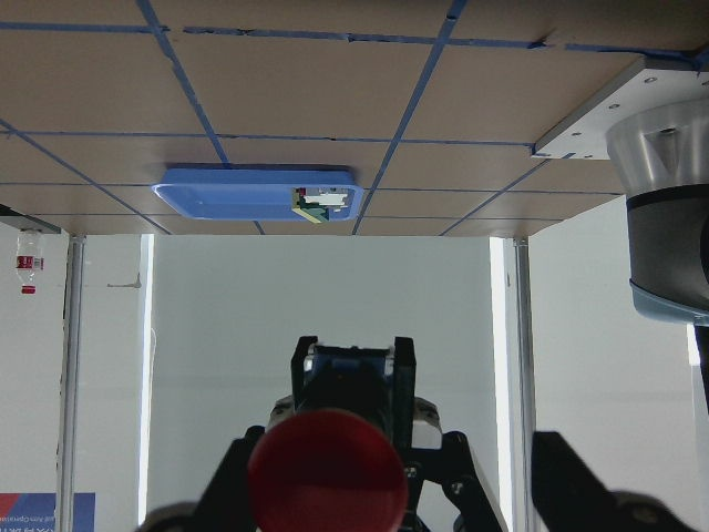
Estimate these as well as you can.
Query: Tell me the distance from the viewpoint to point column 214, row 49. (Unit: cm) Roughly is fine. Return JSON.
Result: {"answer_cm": 46}
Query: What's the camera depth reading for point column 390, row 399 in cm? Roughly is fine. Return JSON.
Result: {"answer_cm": 19}
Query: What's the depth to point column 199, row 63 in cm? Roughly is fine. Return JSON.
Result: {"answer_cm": 48}
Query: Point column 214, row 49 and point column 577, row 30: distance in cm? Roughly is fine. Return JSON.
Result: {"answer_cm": 31}
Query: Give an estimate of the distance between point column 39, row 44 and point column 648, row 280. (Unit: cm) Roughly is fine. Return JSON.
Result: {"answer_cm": 65}
